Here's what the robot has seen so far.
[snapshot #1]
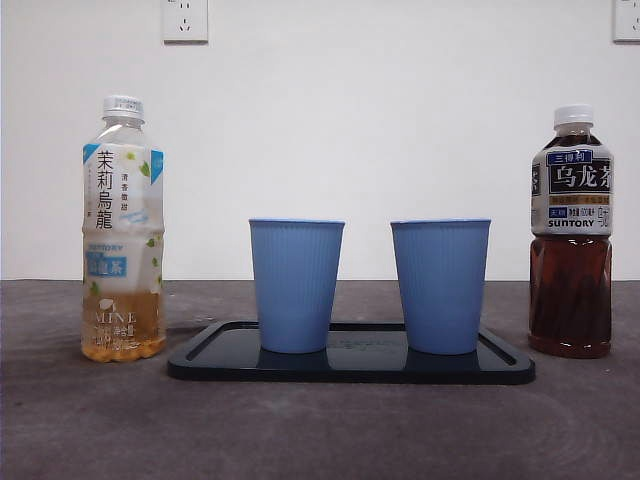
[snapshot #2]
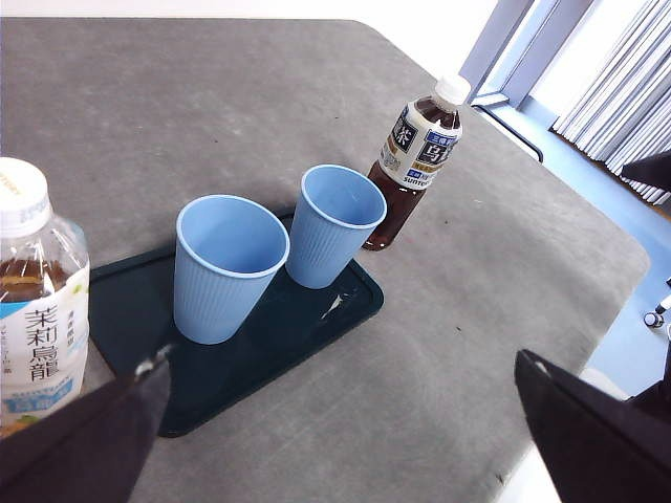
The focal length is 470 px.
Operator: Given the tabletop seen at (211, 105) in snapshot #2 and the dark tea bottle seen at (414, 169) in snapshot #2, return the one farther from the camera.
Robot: The tabletop
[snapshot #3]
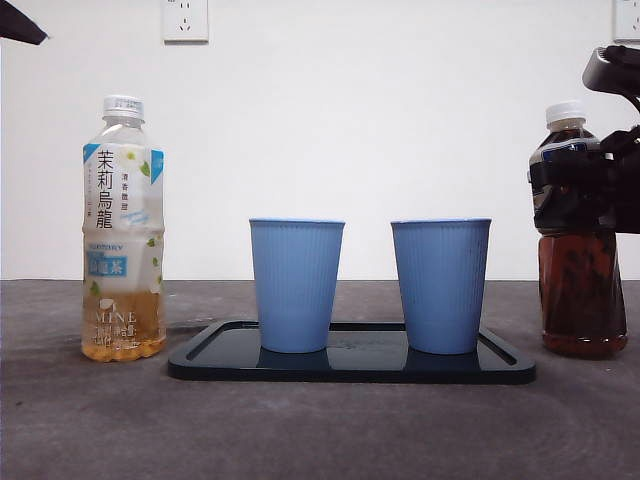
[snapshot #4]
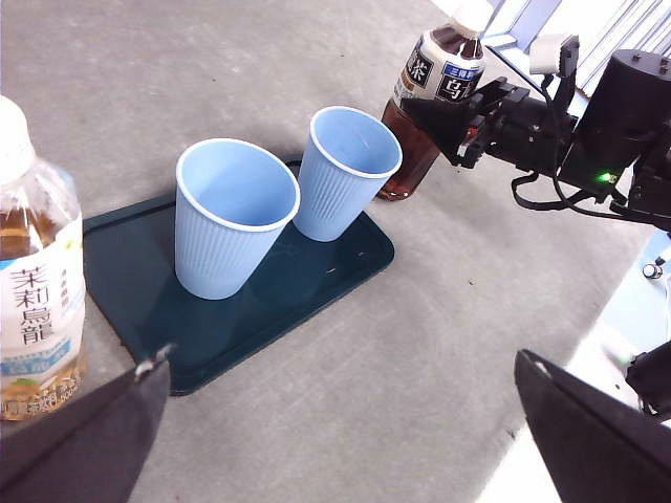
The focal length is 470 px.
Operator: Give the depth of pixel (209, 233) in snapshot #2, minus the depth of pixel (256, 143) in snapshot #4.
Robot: -13.3 centimeters
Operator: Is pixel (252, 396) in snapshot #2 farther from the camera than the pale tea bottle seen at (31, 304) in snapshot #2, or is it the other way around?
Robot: Pixel (252, 396) in snapshot #2
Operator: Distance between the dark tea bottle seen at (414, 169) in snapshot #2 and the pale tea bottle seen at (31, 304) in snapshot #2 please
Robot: Around 36.6 centimeters
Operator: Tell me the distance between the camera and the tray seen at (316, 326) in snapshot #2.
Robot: Around 46.1 centimeters
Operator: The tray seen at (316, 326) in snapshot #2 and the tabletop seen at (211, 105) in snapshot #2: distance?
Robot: Around 36.3 centimeters
